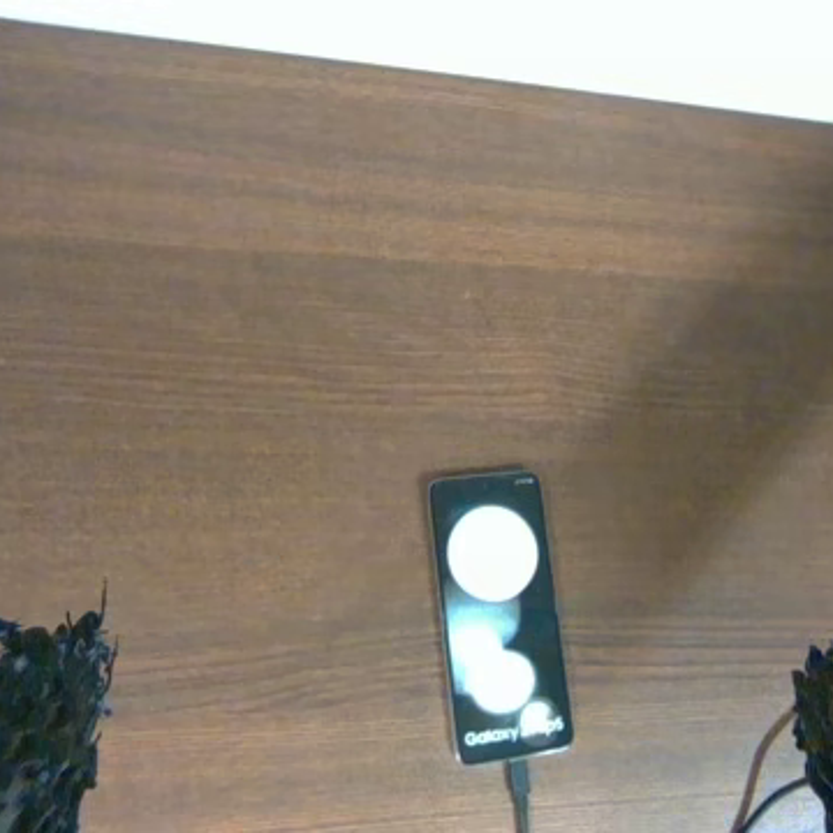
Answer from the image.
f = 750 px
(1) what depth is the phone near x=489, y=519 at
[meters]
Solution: 0.462 m
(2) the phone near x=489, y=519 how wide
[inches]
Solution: 2.7 in
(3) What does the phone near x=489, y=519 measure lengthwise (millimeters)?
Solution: 166 mm
